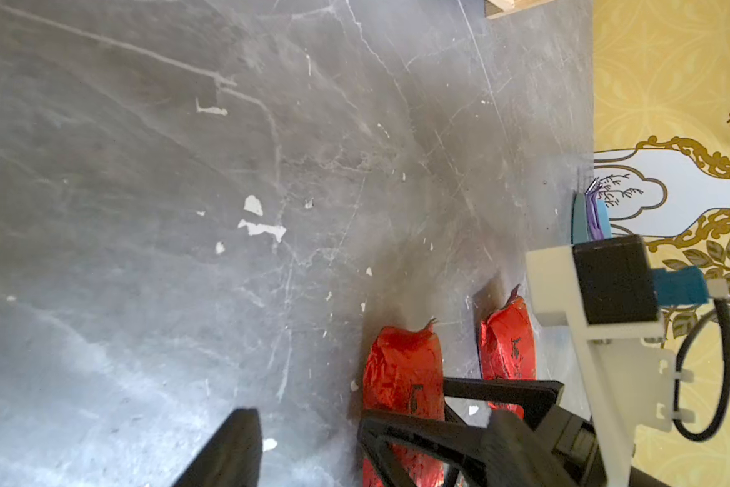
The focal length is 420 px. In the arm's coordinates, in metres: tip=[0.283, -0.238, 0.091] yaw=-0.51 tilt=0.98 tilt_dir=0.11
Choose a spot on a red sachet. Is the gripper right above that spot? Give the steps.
Red sachet: pixel (507, 334)
Where the gripper would land: (181, 353)
Offset right in the picture ≈ 0.243 m
Offset up in the picture ≈ -0.039 m (as if seen from straight overhead; perspective puts the point's pixel above the landing spot)
Picture right, in the arm's axes = (cos(yaw), sin(yaw)) = (cos(-0.51), sin(-0.51)) = (0.873, -0.488)
Picture up, in the arm's axes = (-sin(yaw), cos(yaw)) = (0.488, 0.873)
Move = offset right × picture right + offset up × picture up = 0.243 × (0.873, -0.488) + (-0.039) × (0.488, 0.873) = (0.193, -0.153) m
New position = tip + move = (0.283, -0.238) + (0.193, -0.153) = (0.476, -0.391) m
Distance to move = √(0.193² + (-0.153)²) = 0.246 m
Lined up (within 0.02 m)? 0.246 ≥ 0.02, so no
